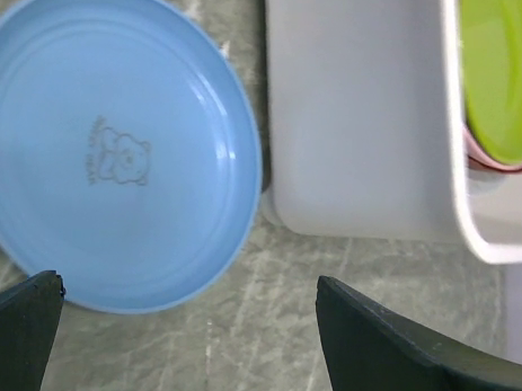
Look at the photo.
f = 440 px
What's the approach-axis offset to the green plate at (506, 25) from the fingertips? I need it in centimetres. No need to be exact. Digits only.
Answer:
25
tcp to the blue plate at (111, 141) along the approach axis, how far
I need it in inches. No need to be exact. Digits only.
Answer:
6
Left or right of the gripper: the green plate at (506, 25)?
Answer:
right
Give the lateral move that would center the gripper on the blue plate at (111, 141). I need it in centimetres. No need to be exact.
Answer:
left by 6
